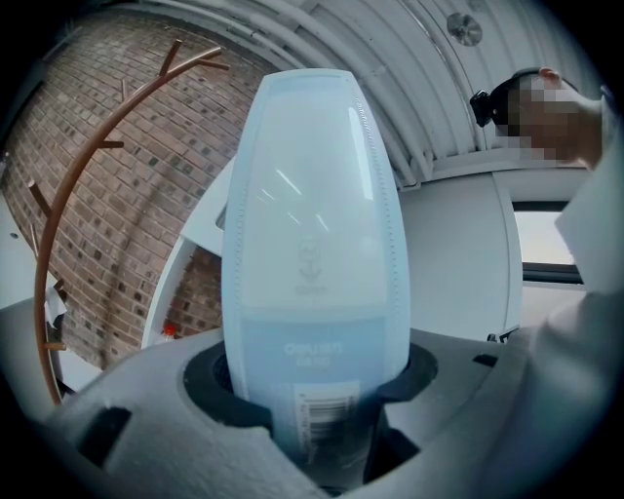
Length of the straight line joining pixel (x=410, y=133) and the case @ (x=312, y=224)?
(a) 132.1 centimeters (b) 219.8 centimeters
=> a
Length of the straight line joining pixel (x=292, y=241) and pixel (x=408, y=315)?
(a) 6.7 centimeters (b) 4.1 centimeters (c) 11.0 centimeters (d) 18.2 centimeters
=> a
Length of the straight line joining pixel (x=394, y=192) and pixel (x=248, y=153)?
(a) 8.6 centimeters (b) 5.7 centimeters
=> a
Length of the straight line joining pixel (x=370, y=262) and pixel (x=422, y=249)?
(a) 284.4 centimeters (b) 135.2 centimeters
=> b
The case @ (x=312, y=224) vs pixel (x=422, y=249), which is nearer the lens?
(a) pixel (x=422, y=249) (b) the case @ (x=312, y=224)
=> b
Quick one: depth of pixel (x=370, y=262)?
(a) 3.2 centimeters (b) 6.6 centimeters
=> b
